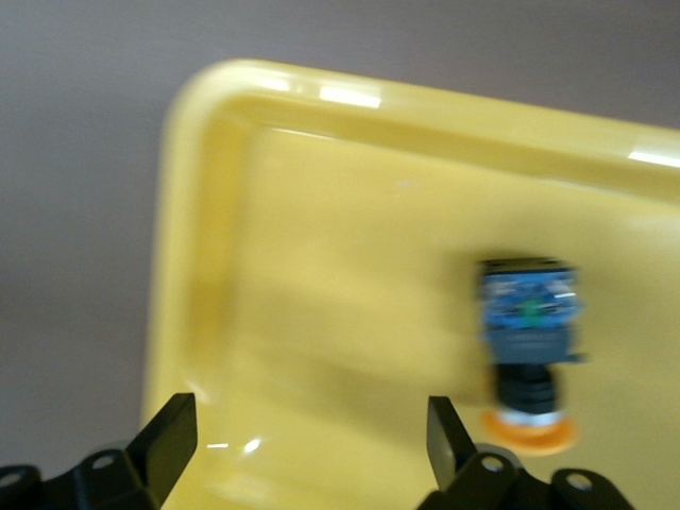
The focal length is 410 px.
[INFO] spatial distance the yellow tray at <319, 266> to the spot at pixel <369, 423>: 89 millimetres
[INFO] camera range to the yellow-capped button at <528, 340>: 164 millimetres
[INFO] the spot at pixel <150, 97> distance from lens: 202 millimetres
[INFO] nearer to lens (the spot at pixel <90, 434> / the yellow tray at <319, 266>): The yellow tray at <319, 266>
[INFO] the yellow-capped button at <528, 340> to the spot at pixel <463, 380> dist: 52 millimetres
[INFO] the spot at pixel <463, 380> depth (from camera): 205 millimetres
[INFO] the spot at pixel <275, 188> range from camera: 200 millimetres
